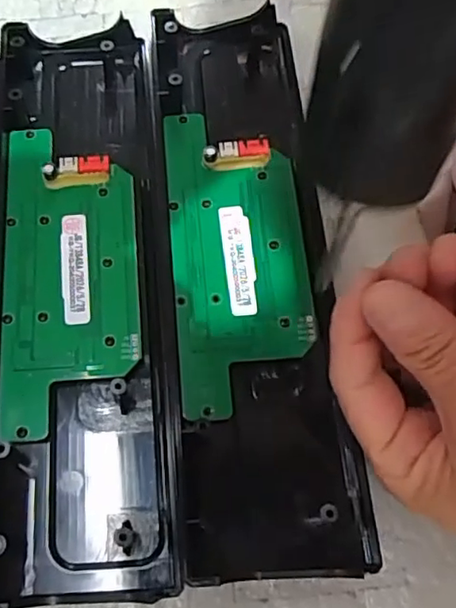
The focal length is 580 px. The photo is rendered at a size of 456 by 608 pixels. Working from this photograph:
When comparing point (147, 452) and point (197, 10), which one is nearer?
point (147, 452)

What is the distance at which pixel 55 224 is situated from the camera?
23.8 centimetres

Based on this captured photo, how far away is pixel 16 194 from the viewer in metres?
0.241

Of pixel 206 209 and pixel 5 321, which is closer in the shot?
pixel 5 321

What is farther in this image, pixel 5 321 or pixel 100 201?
pixel 100 201

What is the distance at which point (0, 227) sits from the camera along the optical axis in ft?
0.770

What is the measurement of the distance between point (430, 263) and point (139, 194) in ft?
0.418

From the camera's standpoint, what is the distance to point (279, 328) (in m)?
0.230

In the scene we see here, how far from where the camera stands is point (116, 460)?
21.3 centimetres

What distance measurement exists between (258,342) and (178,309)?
1.35 inches

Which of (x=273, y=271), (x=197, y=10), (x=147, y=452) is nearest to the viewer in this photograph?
(x=147, y=452)

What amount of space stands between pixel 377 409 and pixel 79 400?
0.108 m

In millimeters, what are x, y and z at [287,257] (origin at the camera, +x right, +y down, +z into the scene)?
(24, -19, 242)

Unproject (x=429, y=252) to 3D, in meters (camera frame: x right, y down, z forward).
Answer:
(0.056, -0.014, 0.172)

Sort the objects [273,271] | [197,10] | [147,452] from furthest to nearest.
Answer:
1. [197,10]
2. [273,271]
3. [147,452]

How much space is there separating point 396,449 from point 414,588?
56mm

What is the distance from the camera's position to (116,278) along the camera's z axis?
233 mm

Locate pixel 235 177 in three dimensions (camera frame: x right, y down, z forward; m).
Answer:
(0.003, -0.055, 0.254)

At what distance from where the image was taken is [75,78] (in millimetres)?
277

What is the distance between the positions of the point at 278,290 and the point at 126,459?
0.293ft

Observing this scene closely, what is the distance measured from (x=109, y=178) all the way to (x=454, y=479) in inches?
6.79

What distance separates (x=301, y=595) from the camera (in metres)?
0.205

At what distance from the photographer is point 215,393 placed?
0.219 m
